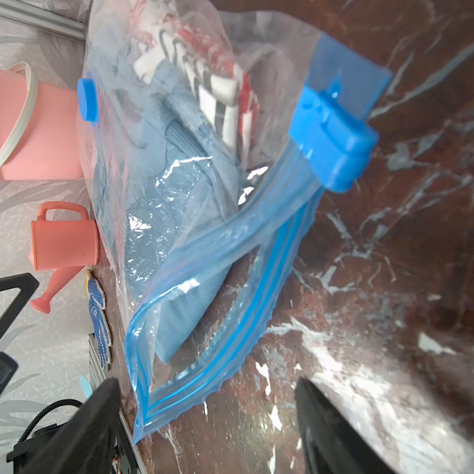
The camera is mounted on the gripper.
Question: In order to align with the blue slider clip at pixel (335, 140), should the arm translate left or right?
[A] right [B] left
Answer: A

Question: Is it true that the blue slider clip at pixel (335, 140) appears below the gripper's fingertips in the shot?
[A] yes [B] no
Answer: B

